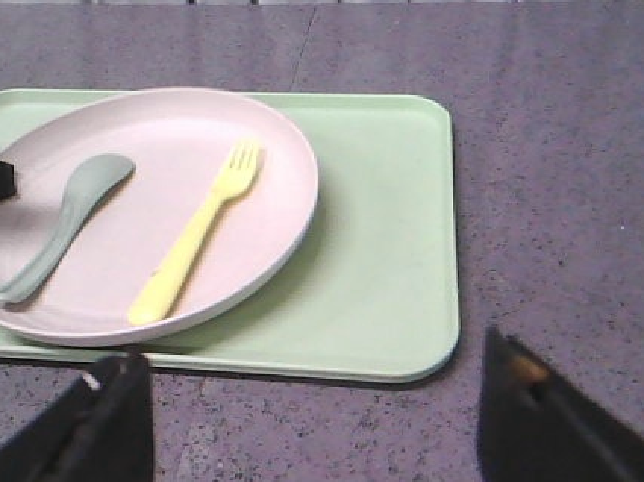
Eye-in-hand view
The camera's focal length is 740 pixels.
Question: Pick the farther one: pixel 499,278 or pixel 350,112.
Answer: pixel 350,112

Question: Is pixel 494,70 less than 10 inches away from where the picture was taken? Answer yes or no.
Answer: no

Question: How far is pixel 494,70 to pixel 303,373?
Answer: 13.6 inches

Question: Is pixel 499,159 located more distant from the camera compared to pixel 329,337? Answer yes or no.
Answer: yes

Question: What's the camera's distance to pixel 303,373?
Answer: 14.6 inches

